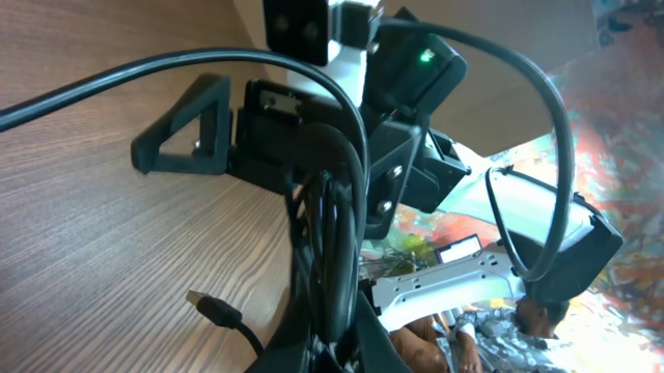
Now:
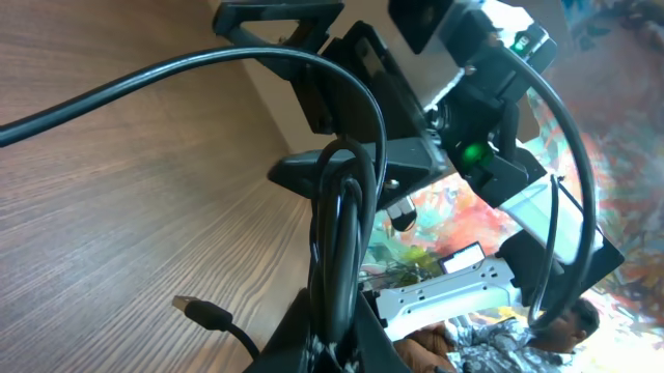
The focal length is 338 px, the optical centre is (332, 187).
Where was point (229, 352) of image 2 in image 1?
[221, 337]
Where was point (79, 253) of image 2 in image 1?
[66, 227]
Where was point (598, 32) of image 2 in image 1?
[618, 27]
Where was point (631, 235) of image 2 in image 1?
[630, 238]
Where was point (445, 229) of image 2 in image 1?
[444, 219]
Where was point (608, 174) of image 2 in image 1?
[614, 175]
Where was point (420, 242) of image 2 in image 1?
[418, 231]
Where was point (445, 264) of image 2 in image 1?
[442, 254]
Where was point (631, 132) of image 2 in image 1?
[642, 133]
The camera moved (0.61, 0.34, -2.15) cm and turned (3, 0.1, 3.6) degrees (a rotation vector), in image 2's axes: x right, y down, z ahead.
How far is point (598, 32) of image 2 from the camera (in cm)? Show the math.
In image 1: (618, 27)
Lens distortion: small
Without the rotation = (618, 27) rotated by (-3, -0.1, -3.6) degrees = (600, 31)
Shift in x = 600 - 598 = 2 px, too small to triangulate
Depth ≈ 214.5 cm
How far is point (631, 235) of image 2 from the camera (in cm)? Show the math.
In image 1: (630, 238)
Lens distortion: small
Without the rotation = (630, 238) rotated by (-3, -0.1, -3.6) degrees = (634, 237)
Shift in x = 634 - 631 = 3 px, too small to triangulate
Depth ≈ 237.7 cm
